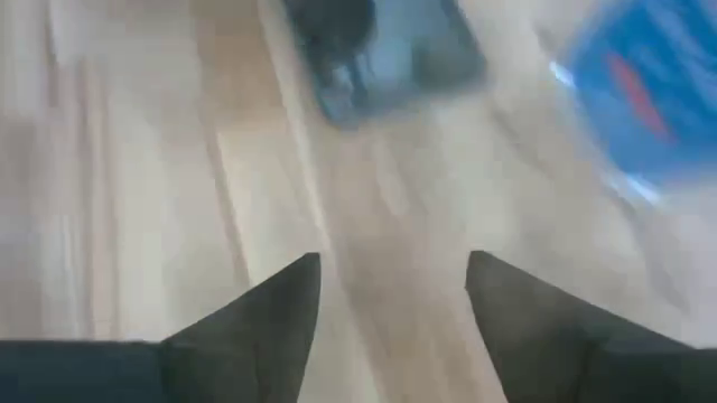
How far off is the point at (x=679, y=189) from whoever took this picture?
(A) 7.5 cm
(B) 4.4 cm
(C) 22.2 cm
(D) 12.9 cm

(C) 22.2 cm

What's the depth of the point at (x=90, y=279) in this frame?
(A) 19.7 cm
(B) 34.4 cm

(A) 19.7 cm

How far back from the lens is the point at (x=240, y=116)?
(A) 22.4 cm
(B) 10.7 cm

(A) 22.4 cm

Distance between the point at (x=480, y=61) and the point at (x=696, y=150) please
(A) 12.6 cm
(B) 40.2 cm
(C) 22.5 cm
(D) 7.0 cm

(A) 12.6 cm

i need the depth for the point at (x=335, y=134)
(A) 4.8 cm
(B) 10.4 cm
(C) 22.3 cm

(C) 22.3 cm

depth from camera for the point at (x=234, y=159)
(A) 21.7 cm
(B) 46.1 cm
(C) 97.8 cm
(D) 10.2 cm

(A) 21.7 cm

